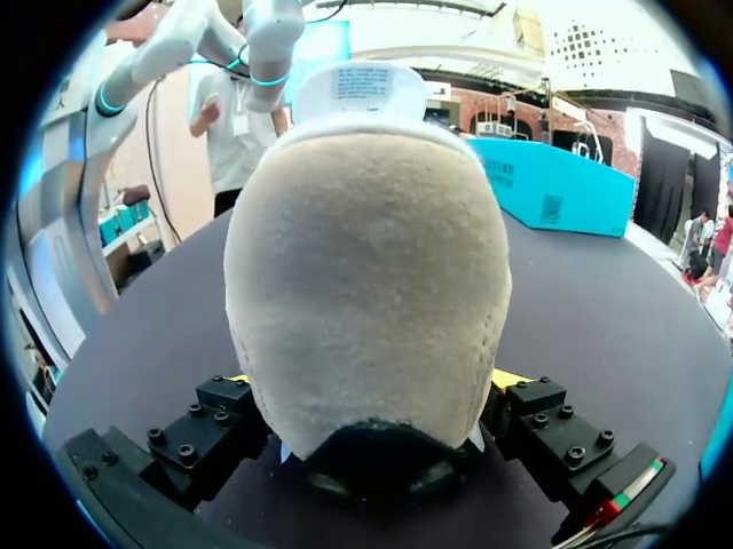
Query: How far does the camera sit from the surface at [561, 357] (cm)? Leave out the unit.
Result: 12.6
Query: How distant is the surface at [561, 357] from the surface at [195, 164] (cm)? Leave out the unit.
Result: 317.1
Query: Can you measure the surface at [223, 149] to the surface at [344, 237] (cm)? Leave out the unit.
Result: 107.2
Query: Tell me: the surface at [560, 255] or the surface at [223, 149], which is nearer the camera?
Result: surface at [560, 255]
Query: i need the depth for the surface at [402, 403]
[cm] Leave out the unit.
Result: 4.8
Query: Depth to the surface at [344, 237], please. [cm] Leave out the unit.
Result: 4.3
